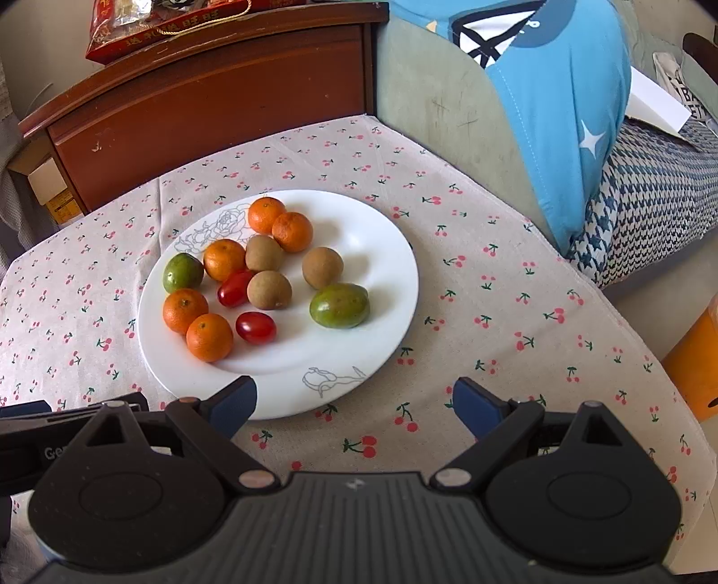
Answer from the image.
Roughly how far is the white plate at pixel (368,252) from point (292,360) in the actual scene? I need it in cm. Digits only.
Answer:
9.8
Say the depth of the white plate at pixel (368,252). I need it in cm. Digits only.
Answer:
24.4
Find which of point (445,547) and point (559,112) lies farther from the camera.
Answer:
point (559,112)
